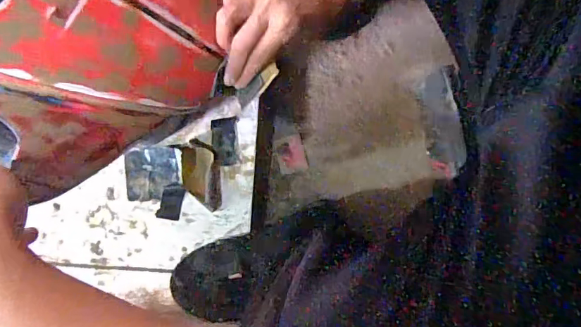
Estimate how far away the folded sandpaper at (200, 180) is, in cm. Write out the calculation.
Edge pixels: (201, 141), (204, 206)
True size ≈ 10.2 cm
Apparent size = √((204 - 201)² + (206 - 141)²) = 65 px
Focal length ≈ 450 px
Depth = focal length · true size / apparent size = 450 · 10.2 / 65 = 70.6 cm
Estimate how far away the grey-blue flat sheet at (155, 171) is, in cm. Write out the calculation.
Edge pixels: (124, 174), (179, 174)
True size ≈ 8.6 cm
Apparent size = 179 - 124 = 55 px
Depth = focal length · true size / apparent size = 450 · 8.6 / 55 = 70.4 cm
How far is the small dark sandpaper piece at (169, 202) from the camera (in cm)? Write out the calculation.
Edge pixels: (176, 184), (166, 220)
True size ≈ 5.8 cm
Apparent size = √((176 - 166)² + (220 - 184)²) = 37 px
Depth = focal length · true size / apparent size = 450 · 5.8 / 37 = 70.5 cm
